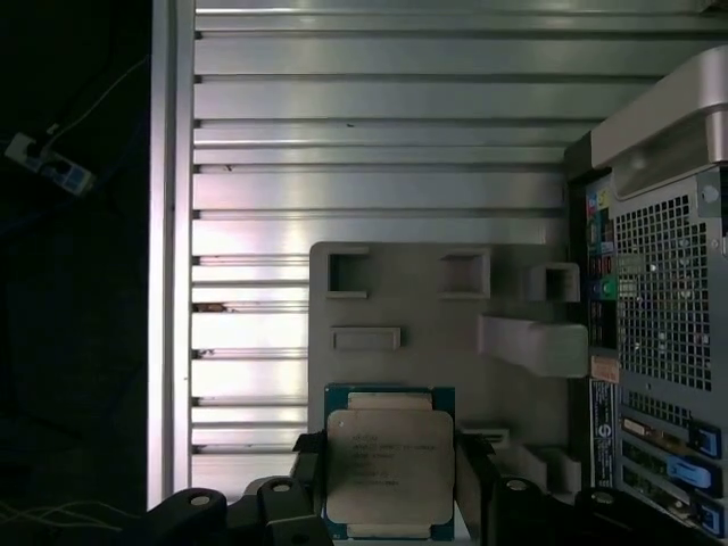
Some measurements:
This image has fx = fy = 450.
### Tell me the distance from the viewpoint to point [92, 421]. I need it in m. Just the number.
1.174

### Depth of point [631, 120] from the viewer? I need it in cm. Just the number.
28.4

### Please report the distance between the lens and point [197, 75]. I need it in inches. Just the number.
15.4

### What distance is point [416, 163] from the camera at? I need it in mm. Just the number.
389

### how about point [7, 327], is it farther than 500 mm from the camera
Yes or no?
Yes.

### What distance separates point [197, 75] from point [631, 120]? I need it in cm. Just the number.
34.2

